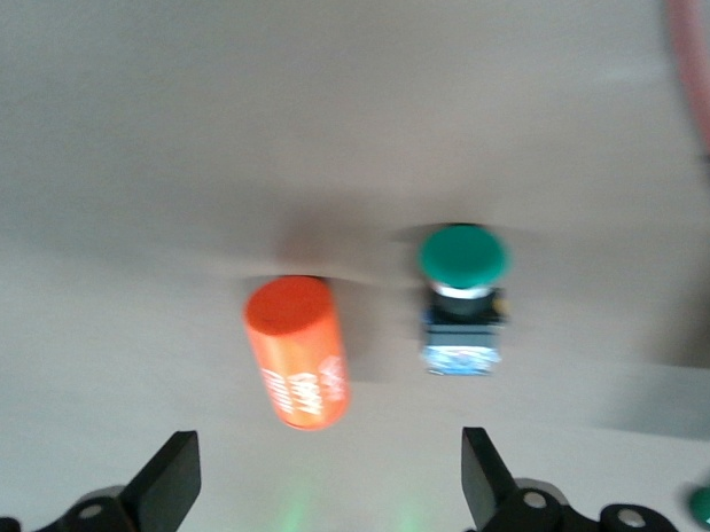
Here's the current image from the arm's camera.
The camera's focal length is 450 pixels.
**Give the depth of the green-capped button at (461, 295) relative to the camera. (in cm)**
Approximately 19.5 cm.

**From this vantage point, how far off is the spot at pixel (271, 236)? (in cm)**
22.7 cm from the camera.

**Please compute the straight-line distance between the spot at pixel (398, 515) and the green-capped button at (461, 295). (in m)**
Estimated: 0.318 m.

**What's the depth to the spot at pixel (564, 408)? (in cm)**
Around 28.7 cm.

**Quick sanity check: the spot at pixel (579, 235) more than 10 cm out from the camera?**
Yep.

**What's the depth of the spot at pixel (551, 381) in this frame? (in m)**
Roughly 0.271 m.

